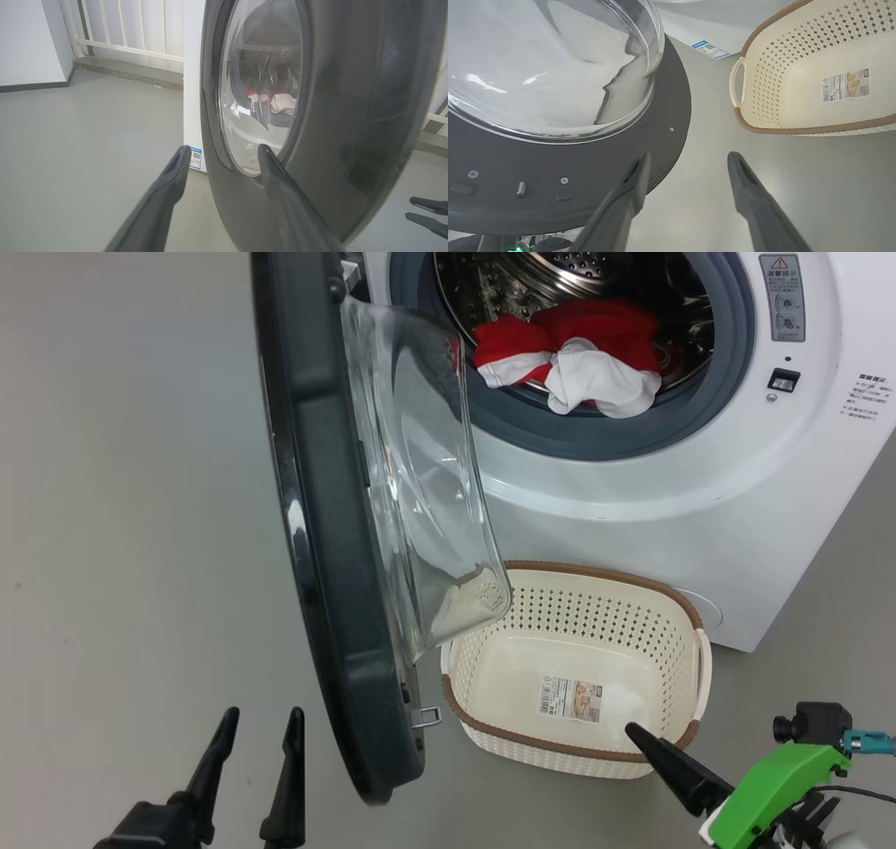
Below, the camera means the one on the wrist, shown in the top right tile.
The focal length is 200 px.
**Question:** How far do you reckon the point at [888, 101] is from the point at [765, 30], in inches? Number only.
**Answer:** 10.1

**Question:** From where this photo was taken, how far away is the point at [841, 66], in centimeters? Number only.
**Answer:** 38.8

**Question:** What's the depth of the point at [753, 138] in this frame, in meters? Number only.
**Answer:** 0.574

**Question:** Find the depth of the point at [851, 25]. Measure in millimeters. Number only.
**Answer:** 348

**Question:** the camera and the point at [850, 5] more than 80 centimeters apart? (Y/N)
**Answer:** N.

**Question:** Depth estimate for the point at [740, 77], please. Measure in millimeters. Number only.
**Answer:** 500

